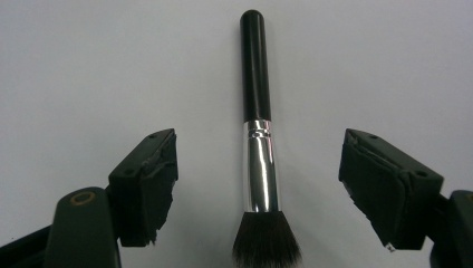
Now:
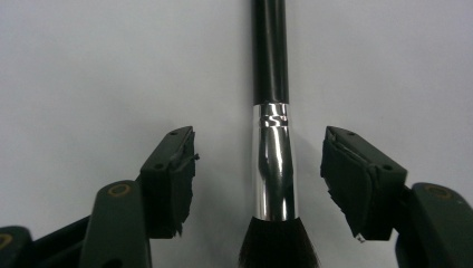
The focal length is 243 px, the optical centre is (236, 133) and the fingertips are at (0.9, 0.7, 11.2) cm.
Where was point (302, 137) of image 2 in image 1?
[284, 150]
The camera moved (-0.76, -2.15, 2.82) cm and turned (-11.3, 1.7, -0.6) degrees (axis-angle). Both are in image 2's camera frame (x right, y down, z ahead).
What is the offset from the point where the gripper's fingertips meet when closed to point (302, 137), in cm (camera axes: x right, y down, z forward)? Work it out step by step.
In image 1: (284, 150)
Lens distortion: small
Corrected for the turn = (284, 150) rotated by (11.3, -1.7, 0.6) degrees = (277, 102)
Parallax in y = 102 - 137 = -35 px
Pixels from centre = 102 - 133 = -31 px
Depth = (focal length × move down - pixels from centre × move ahead) / parallax = (243 × (-2.15) - (-31) × 2.82) / (-35) = (-522.45 - (-87.42)) / (-35) = -435.03 / (-35) = 12.4 cm
Right of the camera = (x - centre x) × depth / focal length = (302 - 236) × 12.4 / 243 = 3.4 cm
Down from the camera = (y - centre y) × depth / focal length = (137 - 133) × 12.4 / 243 = 0.2 cm
From the fingertips = (right, down, depth) - fingertips = (3.4, 0.2, 12.4) - (0.9, 0.7, 11.2) = (2.5, -0.5, 1.2) cm
Between the fingers? maybe
